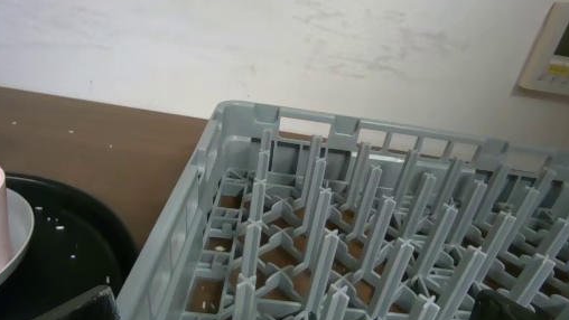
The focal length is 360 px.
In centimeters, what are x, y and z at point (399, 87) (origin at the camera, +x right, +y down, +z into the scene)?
(18.4, -11.5, 58.2)

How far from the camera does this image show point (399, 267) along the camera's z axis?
0.906 ft

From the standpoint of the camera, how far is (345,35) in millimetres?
554

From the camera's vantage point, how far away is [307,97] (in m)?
0.601

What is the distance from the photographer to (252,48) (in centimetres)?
57.2

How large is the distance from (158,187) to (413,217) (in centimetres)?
29.1

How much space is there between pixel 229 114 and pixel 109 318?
1.110 feet

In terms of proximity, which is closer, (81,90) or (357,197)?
(357,197)

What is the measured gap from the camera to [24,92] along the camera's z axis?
621 mm

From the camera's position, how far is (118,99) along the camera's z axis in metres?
0.624

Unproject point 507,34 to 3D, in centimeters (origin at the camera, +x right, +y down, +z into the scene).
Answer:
(33.0, -18.6, 53.5)

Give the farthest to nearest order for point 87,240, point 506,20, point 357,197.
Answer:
1. point 506,20
2. point 357,197
3. point 87,240

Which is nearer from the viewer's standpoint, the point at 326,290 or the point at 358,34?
the point at 326,290

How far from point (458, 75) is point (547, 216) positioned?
0.243 metres

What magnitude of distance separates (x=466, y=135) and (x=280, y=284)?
295mm

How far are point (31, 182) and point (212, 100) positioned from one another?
0.307 meters

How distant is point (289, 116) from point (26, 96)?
0.466m

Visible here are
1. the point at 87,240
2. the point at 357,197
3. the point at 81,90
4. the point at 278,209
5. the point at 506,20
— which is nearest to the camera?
the point at 87,240

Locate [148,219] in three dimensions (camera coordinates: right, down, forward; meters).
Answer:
(-0.141, 0.062, 0.377)

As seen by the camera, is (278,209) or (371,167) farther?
(371,167)

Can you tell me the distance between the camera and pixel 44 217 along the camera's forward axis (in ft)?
1.141

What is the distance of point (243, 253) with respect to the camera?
332 mm

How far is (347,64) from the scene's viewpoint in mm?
572
